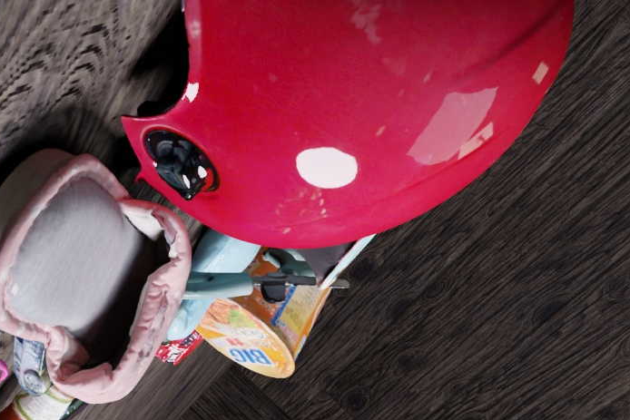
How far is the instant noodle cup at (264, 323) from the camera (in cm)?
89.6
